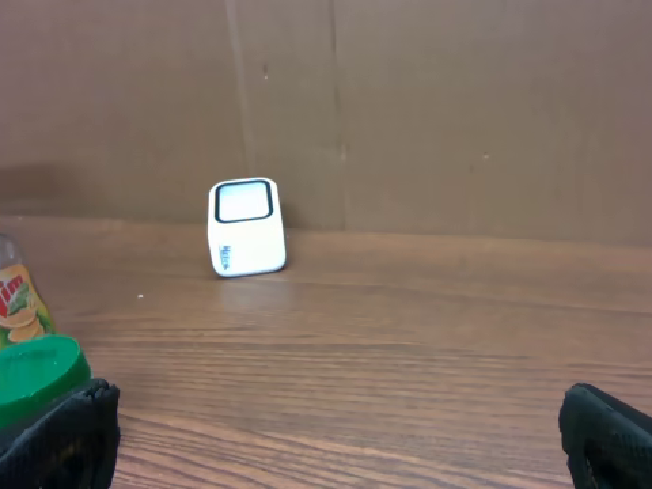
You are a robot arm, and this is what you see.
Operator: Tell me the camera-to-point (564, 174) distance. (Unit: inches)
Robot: 21.1 inches
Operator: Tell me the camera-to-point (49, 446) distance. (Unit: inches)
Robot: 3.0 inches
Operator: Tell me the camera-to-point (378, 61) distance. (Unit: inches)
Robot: 21.6 inches
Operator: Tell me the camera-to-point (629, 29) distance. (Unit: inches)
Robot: 17.9 inches
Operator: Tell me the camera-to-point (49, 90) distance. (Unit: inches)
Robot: 28.4 inches
